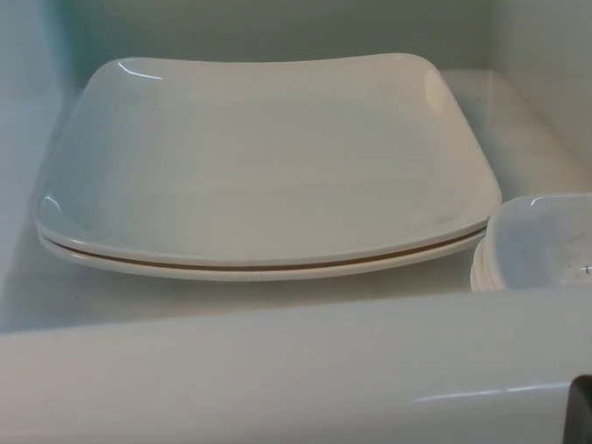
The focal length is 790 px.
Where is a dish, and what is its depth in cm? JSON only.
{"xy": [234, 163], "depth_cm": 45.9}
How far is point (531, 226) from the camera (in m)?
0.353
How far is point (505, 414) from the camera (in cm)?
13.9
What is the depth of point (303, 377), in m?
0.142
